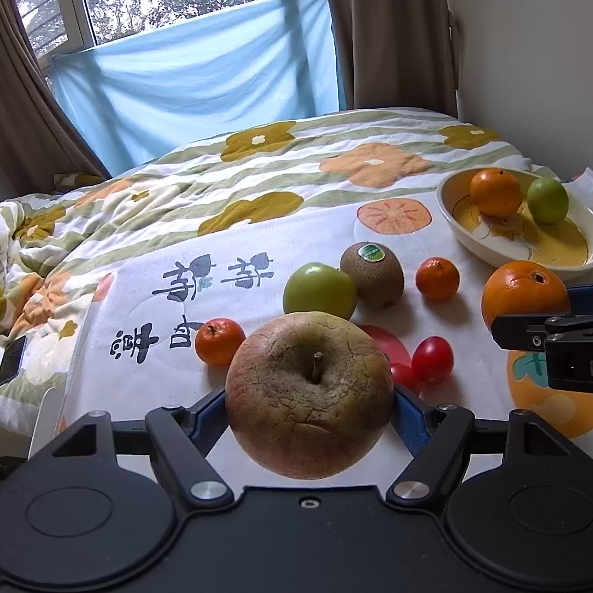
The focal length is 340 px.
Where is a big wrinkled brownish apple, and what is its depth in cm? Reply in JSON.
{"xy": [309, 384], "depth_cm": 12.2}
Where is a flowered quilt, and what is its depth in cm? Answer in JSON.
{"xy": [30, 269], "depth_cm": 76.1}
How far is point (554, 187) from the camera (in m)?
0.286
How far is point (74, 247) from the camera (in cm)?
85.1
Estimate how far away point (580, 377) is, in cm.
8.8
